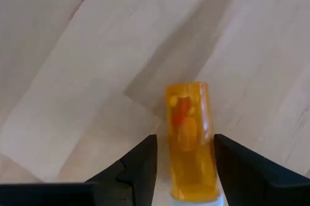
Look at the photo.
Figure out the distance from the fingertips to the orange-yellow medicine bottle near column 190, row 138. 9 mm
